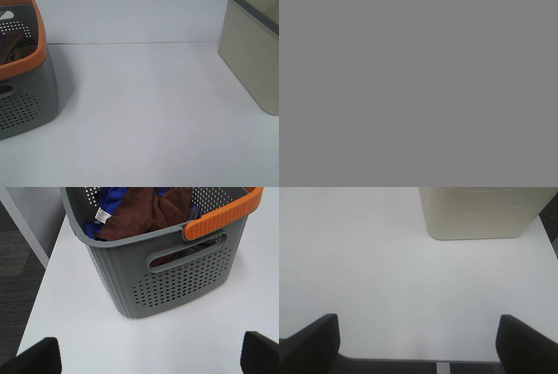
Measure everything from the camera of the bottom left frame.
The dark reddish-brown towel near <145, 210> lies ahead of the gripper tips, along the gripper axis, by 40.7 centimetres.
